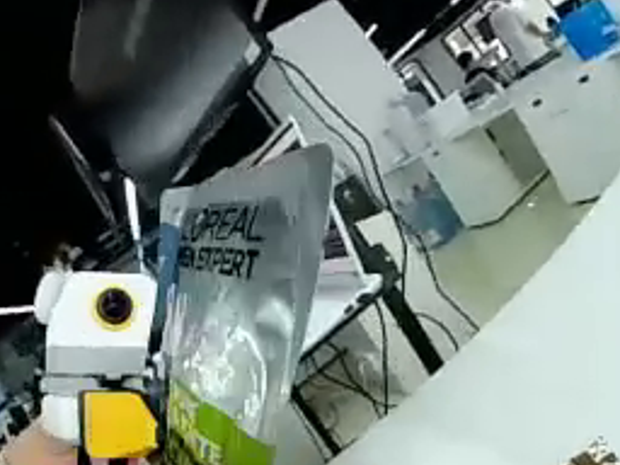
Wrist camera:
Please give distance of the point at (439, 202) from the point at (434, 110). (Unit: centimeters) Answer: Approximately 74 centimeters.
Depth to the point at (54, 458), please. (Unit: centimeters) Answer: Approximately 28 centimeters.
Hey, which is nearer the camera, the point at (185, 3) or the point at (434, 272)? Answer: The point at (185, 3).
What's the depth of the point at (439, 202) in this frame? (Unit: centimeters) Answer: Approximately 400 centimeters.
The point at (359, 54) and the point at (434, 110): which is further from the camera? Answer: The point at (359, 54).
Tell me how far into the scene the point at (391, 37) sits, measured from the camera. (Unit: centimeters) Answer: Approximately 552 centimeters.
